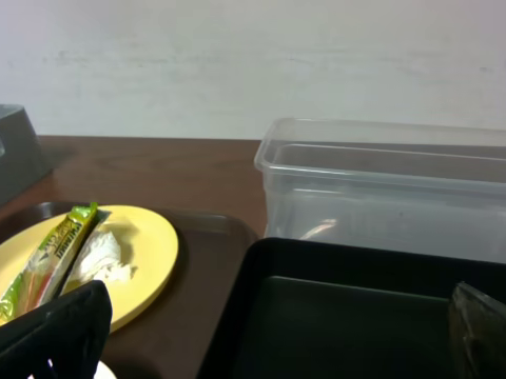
In comparison with the long green-and-orange snack wrapper located at x=37, y=284, is the yellow plate located at x=144, y=233 positioned left or right in the photo?
[1] left
[2] right
2
Is 30 cm forward too far, in the sense that the gripper's fingertips would go past the long green-and-orange snack wrapper located at x=37, y=284?
[1] Yes
[2] No
1
